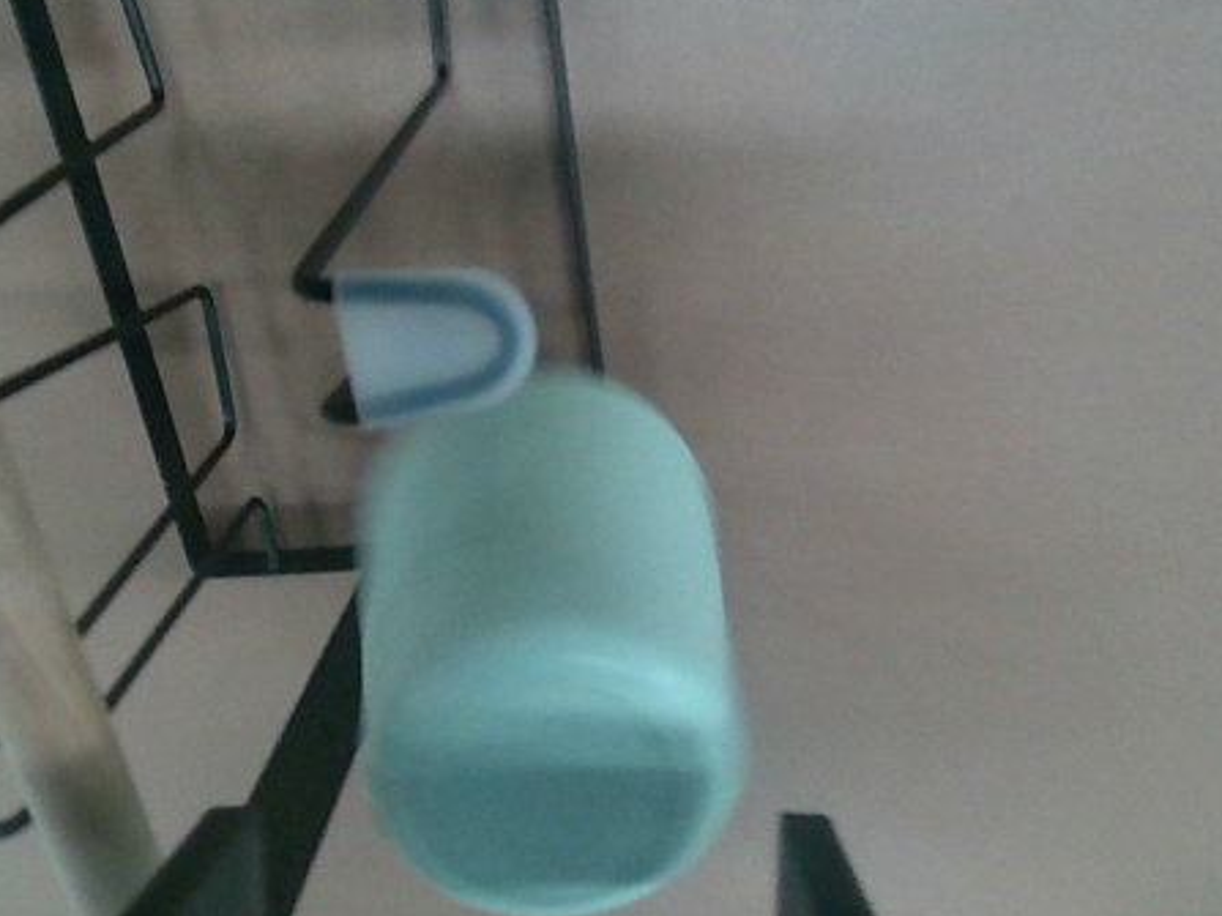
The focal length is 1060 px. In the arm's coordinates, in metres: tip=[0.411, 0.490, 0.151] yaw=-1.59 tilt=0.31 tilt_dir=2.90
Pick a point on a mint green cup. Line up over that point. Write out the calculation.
Mint green cup: pixel (542, 641)
Going straight down, the gripper lands at: (535, 802)
Offset right in the image ≈ 0.001 m
Offset up in the image ≈ 0.028 m
Image right, in the arm's axes = (cos(yaw), sin(yaw)) = (cos(-1.59), sin(-1.59)) = (-0.019, -1.000)
Image up, in the arm's axes = (-sin(yaw), cos(yaw)) = (1.000, -0.019)
Move = offset right · image right + offset up · image up = 0.001 · (-0.019, -1.000) + 0.028 · (1.000, -0.019) = (0.028, -0.002) m
New position = tip + move = (0.411, 0.490) + (0.028, -0.002) = (0.439, 0.488) m
Length of the move = √(0.028² + (-0.002)²) = 0.028 m
Lined up to begin with (within 0.02 m)? 0.028 ≥ 0.02, so no
